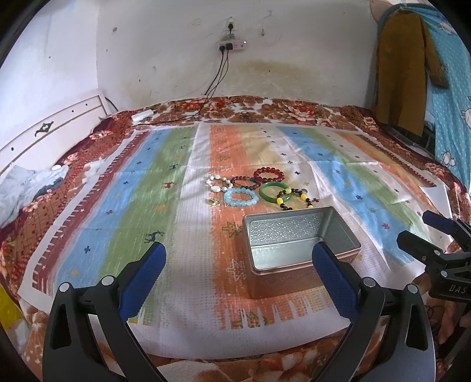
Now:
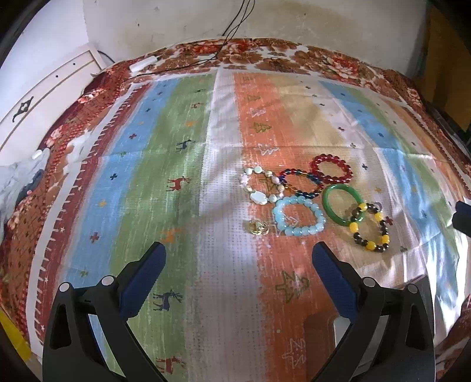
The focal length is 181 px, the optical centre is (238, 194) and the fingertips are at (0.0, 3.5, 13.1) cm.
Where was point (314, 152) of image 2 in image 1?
[257, 167]
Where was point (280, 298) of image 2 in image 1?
[225, 234]
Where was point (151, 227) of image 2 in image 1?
[150, 205]
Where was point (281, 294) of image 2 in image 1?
[225, 232]
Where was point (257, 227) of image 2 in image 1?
[213, 202]
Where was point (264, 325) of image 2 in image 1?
[213, 248]
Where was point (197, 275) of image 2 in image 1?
[174, 222]
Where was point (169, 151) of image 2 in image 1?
[164, 170]
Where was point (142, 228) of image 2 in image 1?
[144, 206]
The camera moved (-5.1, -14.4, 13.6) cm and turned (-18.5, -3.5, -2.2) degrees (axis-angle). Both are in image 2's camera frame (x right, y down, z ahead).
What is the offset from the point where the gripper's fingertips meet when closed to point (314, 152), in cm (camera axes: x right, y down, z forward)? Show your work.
Same point in image 1: (257, 167)
Lens distortion: too large to triangulate
Depth by eye ≈ 30.2 cm
Right of the camera ≈ 13.7 cm
Down from the camera ≈ -7.6 cm
From the fingertips = (right, down, depth) - fingertips = (13.7, -7.6, 30.2) - (0.0, 3.5, 13.1) = (13.7, -11.1, 17.1) cm
Between the fingers? no
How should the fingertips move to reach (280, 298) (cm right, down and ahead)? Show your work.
Same point in image 1: (225, 234)
Lens distortion: too large to triangulate
Depth by eye ≈ 16.9 cm
Right of the camera ≈ 4.6 cm
Down from the camera ≈ 11.3 cm
From the fingertips = (right, down, depth) - fingertips = (4.6, 11.3, 16.9) - (0.0, 3.5, 13.1) = (4.6, 7.8, 3.8) cm
Between the fingers? no
